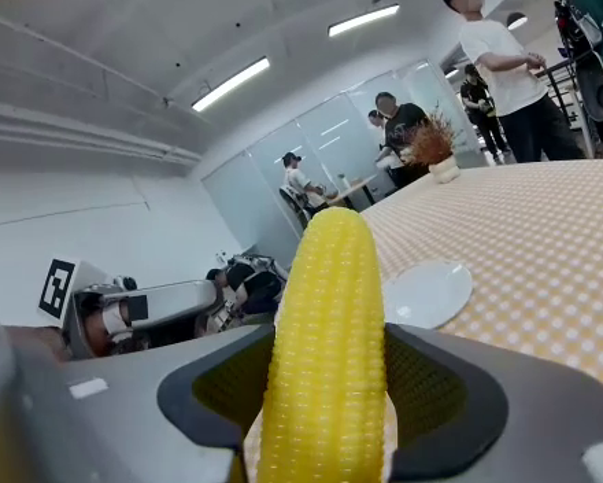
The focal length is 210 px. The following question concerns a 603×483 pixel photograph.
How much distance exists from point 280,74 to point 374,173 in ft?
8.309

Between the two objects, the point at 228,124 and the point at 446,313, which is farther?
the point at 228,124

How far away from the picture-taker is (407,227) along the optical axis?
0.509 m

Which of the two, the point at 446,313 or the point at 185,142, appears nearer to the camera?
the point at 446,313

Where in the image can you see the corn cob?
(321,373)

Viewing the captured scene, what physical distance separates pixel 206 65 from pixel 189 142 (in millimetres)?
1552

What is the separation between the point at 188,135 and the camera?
3456mm

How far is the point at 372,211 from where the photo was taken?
87.6 centimetres

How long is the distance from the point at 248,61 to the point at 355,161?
2534 mm

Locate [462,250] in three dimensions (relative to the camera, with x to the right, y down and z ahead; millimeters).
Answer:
(267, 21, 286)

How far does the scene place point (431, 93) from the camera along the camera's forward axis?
2.901 meters

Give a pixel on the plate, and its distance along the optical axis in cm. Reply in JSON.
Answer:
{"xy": [426, 294], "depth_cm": 25.5}

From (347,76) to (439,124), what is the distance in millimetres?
3595

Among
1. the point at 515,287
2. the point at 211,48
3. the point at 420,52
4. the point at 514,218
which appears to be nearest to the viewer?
the point at 515,287

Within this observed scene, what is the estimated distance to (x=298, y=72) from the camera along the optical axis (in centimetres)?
305.5

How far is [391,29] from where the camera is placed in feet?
8.621

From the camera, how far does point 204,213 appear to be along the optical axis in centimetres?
349.9

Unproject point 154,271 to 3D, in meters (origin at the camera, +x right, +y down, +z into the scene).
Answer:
(-1.703, 0.365, 2.186)

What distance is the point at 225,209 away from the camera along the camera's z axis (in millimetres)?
3741
